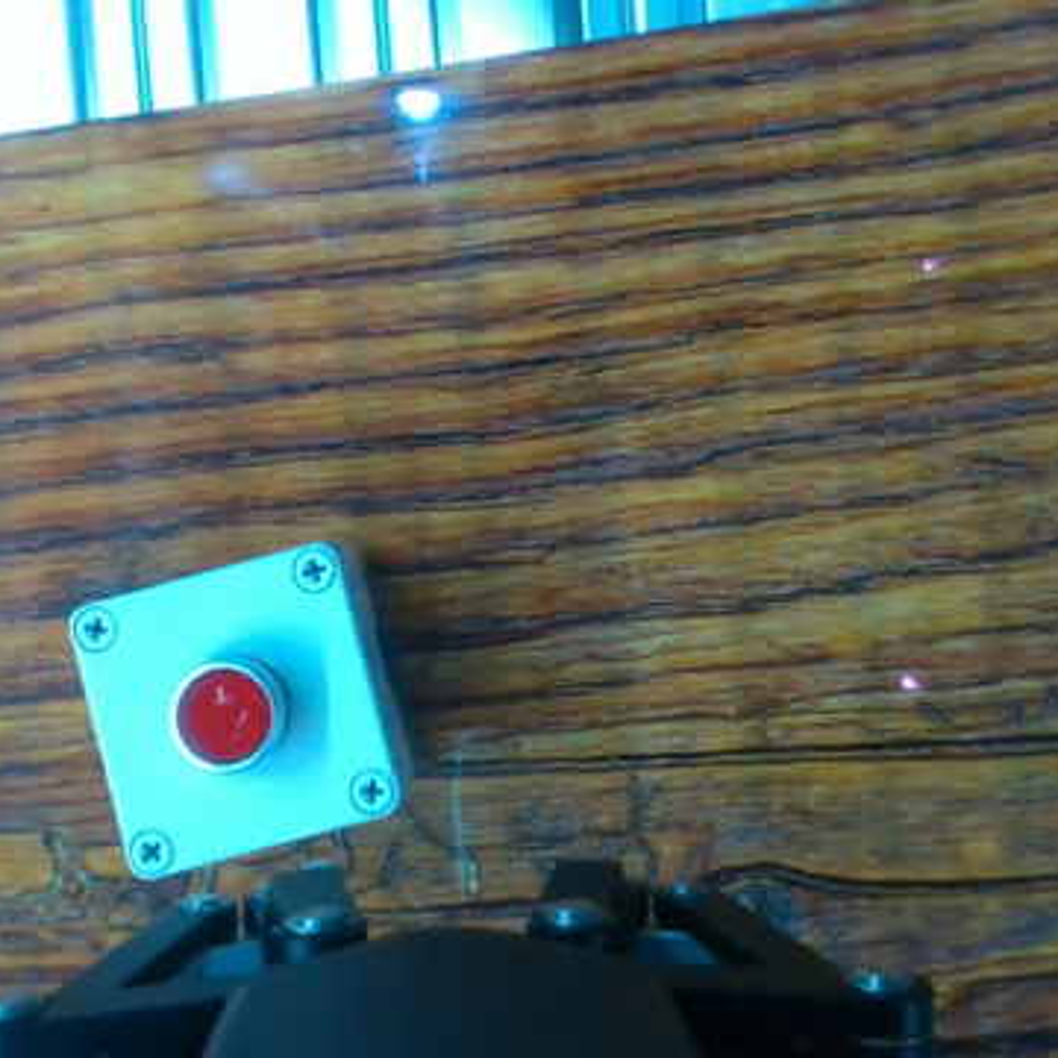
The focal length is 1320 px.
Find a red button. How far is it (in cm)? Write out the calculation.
Location: (221, 709)
Endpoints: (177, 717), (277, 717)
Apparent size = 277 - 177 = 100 px
Physical size ≈ 2.4 cm
Depth = focal length * physical size / apparent size = 1320 * 2.4 / 100 = 31.7 cm
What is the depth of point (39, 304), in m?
0.421
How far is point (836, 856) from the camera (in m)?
0.406
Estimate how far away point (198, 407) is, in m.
0.418
